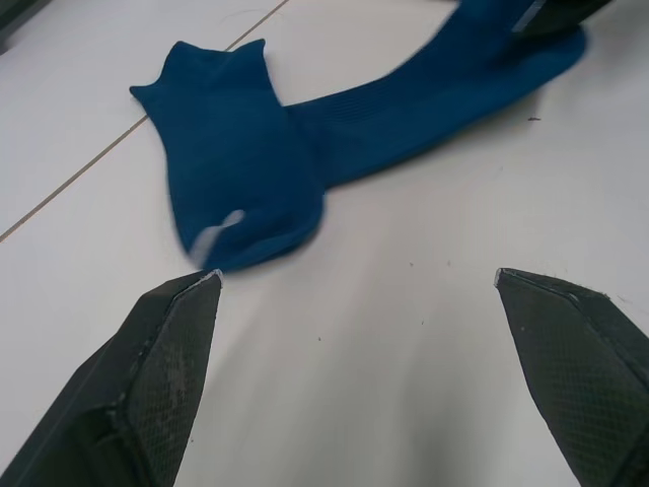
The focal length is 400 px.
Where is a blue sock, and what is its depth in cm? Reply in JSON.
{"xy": [254, 162], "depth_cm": 20.6}
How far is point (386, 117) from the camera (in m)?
0.225
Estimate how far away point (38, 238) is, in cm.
20.8
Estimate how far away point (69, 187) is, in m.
0.227
